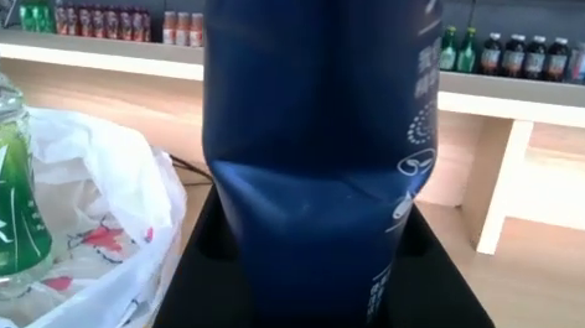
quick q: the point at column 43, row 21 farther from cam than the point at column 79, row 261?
yes
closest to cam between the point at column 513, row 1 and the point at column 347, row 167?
point at column 347, row 167
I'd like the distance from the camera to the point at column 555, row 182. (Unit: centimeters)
51.6
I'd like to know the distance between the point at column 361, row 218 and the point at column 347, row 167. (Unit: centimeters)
0.8
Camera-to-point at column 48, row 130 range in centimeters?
43.1
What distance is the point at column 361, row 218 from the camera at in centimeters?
5.8
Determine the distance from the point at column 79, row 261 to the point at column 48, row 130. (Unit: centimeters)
15.1
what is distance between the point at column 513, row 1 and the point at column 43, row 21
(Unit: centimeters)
220.0
